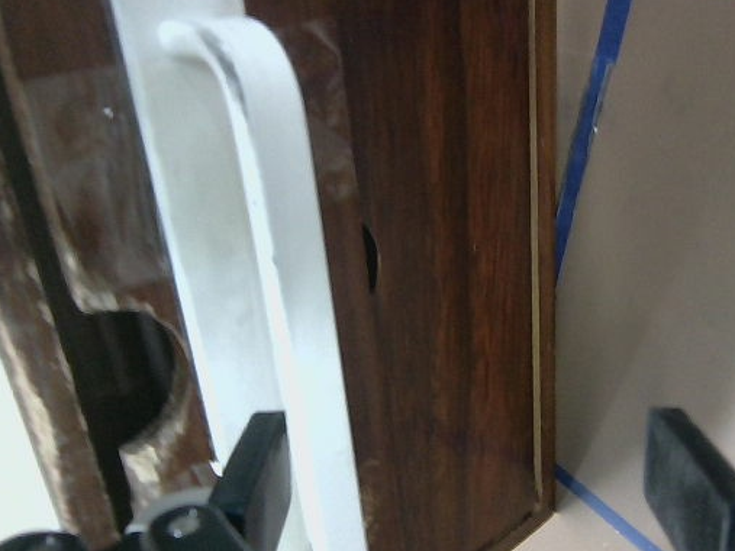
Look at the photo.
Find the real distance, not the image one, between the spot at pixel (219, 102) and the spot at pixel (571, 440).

23.8cm

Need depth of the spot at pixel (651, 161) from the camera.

23.7cm

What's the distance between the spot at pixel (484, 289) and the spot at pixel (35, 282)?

15.8cm

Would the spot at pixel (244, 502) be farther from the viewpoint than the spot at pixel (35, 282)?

no

